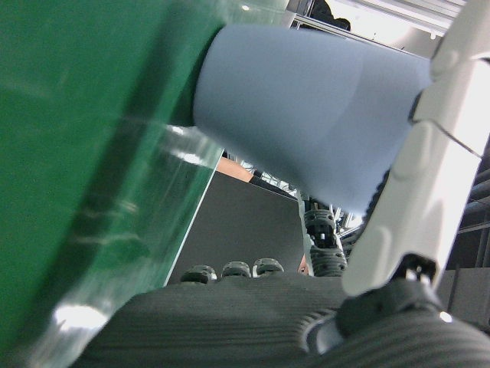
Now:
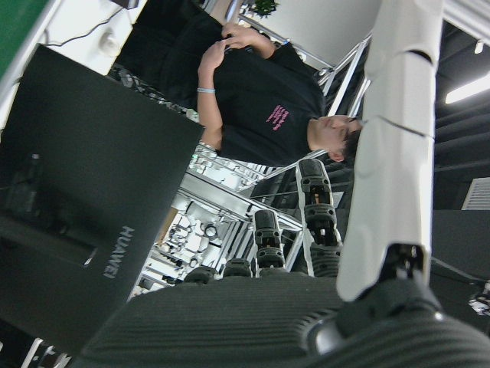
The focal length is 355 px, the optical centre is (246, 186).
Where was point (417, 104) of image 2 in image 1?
moved
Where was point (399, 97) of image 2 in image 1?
moved
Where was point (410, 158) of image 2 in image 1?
moved
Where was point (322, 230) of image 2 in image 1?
on the gripper
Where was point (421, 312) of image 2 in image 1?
on the gripper
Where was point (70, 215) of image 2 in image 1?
hidden
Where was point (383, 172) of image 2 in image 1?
moved
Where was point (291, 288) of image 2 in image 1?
on the gripper
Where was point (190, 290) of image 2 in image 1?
on the gripper
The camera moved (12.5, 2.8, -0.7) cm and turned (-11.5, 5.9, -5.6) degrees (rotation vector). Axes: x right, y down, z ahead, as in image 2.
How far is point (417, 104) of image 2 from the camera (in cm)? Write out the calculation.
Same point in image 1: it moved, so can't triangulate
Estimated depth ~ 8.2 cm
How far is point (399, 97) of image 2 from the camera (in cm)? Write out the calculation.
Same point in image 1: it moved, so can't triangulate
Estimated depth ~ 8.3 cm
